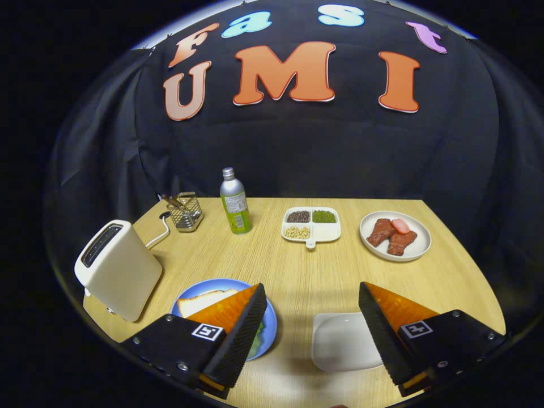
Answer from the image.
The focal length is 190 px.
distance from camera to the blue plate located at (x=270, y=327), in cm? 24.2 cm
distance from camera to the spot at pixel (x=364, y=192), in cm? 67.0 cm
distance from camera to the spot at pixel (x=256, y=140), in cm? 67.9 cm
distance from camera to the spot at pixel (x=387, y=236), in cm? 39.9 cm
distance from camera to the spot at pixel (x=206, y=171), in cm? 83.7 cm
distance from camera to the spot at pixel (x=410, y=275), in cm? 29.3 cm
